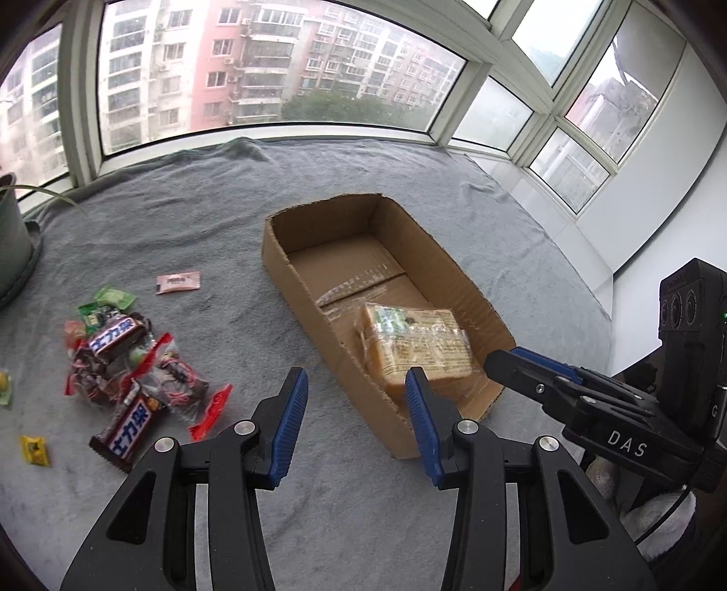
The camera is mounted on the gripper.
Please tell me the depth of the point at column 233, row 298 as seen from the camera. 10.3 inches
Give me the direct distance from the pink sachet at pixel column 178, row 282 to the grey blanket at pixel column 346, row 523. 10.8 inches
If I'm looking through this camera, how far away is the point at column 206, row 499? 6.0 inches
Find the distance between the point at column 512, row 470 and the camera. 2.4 inches
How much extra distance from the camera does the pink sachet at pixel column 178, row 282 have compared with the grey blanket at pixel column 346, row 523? 2.7 inches
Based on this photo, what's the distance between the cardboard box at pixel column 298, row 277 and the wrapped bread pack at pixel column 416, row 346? 4.6 inches
